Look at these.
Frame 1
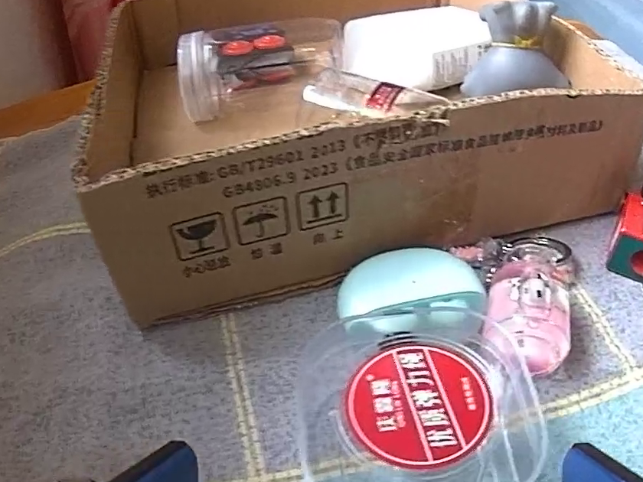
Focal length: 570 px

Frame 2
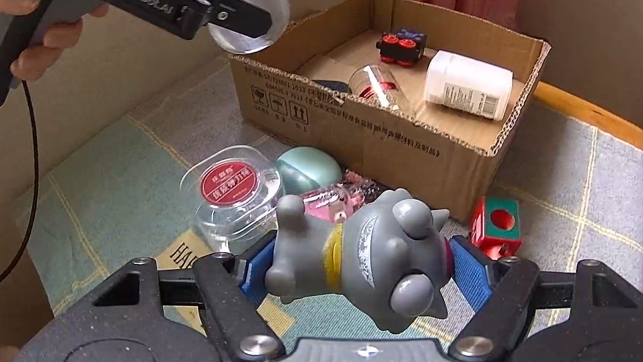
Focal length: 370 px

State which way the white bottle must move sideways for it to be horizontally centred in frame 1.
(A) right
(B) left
B
